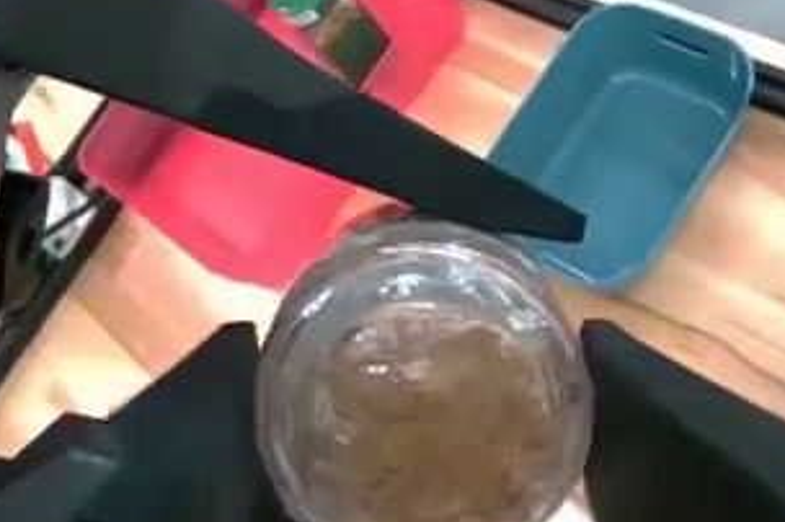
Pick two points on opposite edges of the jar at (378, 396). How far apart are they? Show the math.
True size ≈ 3.6 cm
Edges: (256, 396), (590, 396)
Size in pixels = 590 - 256 = 334 px
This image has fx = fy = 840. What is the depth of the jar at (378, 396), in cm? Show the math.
Distance = focal length * true size / size in pixels = 840 * 3.6 / 334 = 9.1 cm
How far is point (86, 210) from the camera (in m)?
0.652
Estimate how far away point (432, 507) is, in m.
0.087
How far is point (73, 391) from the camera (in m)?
0.624
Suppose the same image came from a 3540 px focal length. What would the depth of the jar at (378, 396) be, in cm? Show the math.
Distance = focal length * true size / size in pixels = 3540 * 3.6 / 334 = 38.2 cm
